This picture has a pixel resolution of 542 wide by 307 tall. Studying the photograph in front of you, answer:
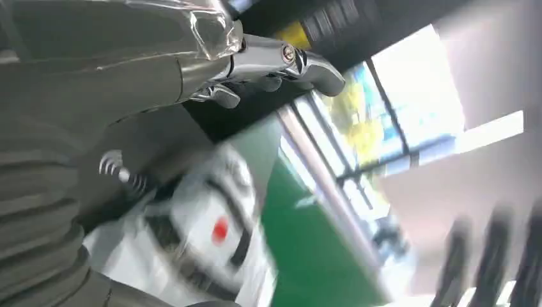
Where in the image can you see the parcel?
[204, 236]

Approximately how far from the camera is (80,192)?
0.243 m

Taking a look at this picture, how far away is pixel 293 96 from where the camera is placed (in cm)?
38.2
